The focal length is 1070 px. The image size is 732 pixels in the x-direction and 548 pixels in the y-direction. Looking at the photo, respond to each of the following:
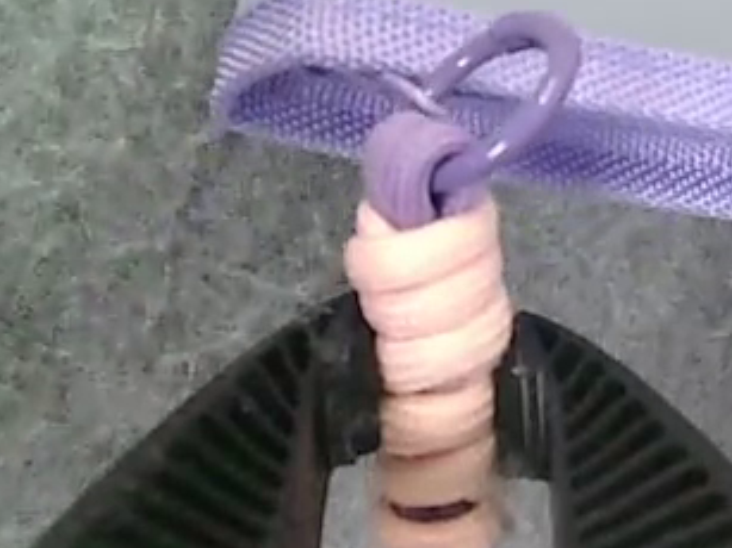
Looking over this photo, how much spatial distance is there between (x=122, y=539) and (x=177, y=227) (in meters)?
0.170

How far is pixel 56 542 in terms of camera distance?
0.312 feet

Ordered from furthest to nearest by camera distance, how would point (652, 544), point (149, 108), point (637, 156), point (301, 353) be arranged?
1. point (149, 108)
2. point (637, 156)
3. point (301, 353)
4. point (652, 544)

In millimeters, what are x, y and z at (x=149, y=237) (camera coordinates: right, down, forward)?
(-50, -9, 262)

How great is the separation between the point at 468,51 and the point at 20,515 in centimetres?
18.4

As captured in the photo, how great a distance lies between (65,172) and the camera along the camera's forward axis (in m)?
0.259

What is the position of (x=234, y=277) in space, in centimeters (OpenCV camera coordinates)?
(-3.1, 0.1, 26.3)

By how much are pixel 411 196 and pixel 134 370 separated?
6.30 inches

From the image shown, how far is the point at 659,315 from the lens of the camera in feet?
0.872

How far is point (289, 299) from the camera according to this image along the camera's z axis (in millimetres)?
264

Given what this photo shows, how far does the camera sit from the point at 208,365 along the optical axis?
0.267 m

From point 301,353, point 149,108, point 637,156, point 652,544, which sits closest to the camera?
point 652,544

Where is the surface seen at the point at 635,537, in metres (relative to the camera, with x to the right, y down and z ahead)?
(0.024, 0.023, 0.095)

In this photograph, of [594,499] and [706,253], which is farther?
[706,253]

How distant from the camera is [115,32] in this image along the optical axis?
0.254 metres

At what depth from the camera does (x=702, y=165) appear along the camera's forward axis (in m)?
0.187

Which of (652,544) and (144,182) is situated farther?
(144,182)

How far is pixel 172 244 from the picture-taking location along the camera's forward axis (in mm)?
262

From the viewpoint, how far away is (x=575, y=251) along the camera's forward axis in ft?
0.862

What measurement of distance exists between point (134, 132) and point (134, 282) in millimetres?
35

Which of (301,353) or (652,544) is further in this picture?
(301,353)

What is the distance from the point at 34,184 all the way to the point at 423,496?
0.541 ft

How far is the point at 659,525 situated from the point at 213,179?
181mm
